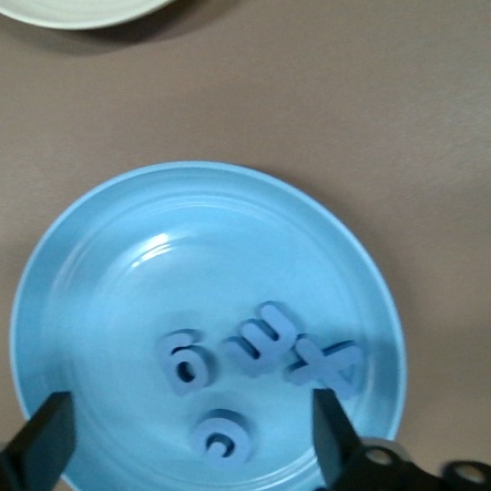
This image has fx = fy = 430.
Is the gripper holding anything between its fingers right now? No, its black fingers are open with nothing gripped between them.
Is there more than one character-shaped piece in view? Yes, there are several character-shaped pieces.
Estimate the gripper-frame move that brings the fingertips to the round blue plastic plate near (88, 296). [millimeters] left by 61 / up by 23 / forward by 71
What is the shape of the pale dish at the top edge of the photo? It looks round, though only its curved edge is in view.
